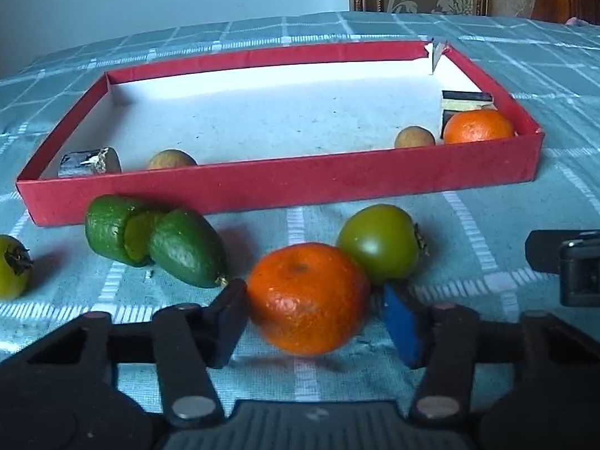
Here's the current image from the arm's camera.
With col = 1 - int(2 * x / width), which index would the green tomato at pixel (0,260) get, column 0 or column 1?
A. column 1
B. column 0
Answer:
A
Suppose the green tomato at pixel (0,260) leans over sideways onto the orange fruit at pixel (308,292). Which side of the green tomato at pixel (0,260) should be propped, right or left, camera's view?
A. right
B. left
Answer:
A
